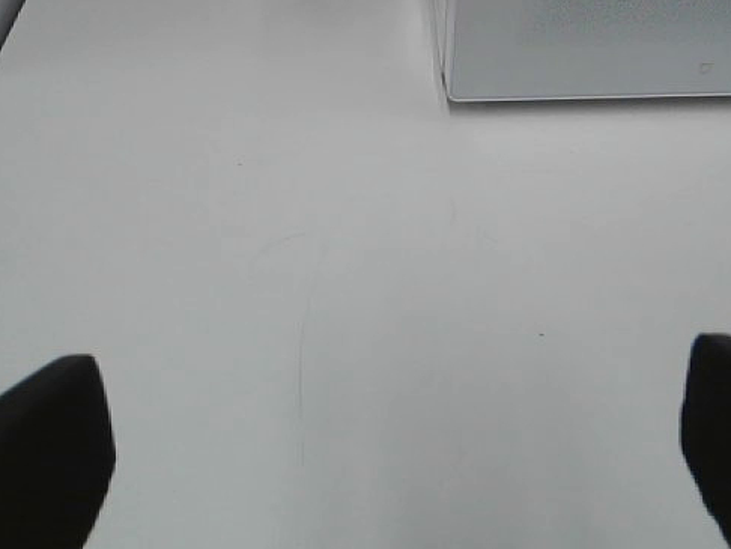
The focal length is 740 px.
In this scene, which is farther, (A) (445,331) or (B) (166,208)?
(B) (166,208)

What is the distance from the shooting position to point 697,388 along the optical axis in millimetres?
118

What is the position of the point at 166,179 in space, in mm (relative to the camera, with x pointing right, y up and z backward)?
(-133, 64, -502)

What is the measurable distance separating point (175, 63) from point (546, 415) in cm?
38.9

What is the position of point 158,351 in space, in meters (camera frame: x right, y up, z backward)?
(-0.114, -0.042, -0.420)

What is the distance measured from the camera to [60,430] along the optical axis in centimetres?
10.7

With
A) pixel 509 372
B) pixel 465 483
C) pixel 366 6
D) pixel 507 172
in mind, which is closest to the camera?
pixel 465 483

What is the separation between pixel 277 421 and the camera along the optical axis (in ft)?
1.285

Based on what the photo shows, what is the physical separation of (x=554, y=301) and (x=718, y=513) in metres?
0.321

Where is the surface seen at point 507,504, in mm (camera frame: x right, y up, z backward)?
(68, -110, -360)

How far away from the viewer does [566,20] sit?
1.537 ft

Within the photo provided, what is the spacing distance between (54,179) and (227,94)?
5.32 inches

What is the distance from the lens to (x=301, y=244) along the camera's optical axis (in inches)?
18.21

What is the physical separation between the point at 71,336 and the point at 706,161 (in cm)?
41.5

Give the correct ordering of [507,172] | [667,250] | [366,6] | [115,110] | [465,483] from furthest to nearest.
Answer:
[366,6] → [115,110] → [507,172] → [667,250] → [465,483]

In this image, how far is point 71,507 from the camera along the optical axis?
0.111m

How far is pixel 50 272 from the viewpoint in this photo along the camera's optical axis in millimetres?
457

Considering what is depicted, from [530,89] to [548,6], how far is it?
0.066 meters

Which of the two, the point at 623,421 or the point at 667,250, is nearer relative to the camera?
the point at 623,421

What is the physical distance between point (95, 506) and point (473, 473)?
0.275 metres

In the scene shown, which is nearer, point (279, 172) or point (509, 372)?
point (509, 372)

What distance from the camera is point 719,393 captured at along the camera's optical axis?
110 millimetres

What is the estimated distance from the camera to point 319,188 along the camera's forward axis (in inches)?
19.35
